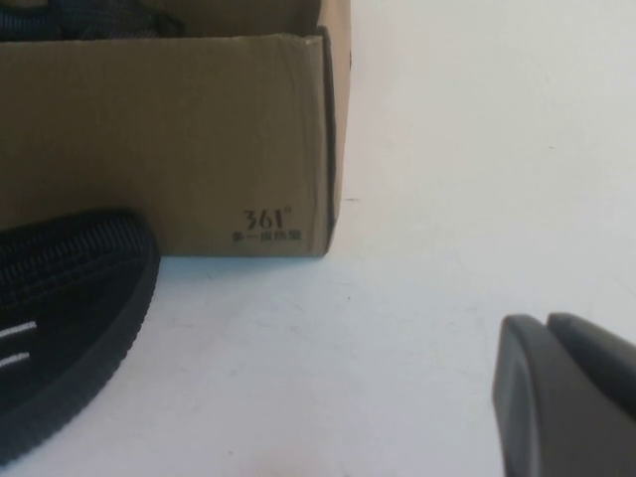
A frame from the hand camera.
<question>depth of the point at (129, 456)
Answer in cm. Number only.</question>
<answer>24.9</answer>
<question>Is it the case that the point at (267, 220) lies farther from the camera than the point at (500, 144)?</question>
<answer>No</answer>
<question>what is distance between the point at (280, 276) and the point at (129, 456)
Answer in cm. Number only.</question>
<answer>12.0</answer>
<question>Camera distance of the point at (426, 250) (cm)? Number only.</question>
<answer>33.9</answer>
